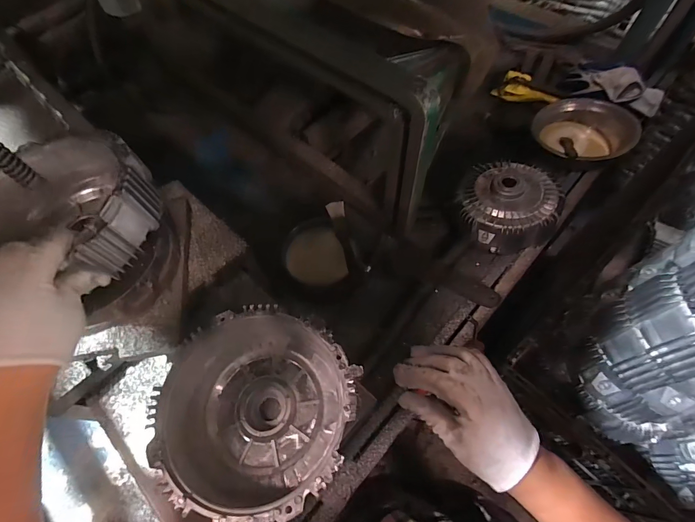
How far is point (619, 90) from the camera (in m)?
0.73
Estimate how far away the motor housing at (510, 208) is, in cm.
65.7
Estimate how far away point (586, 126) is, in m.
0.66
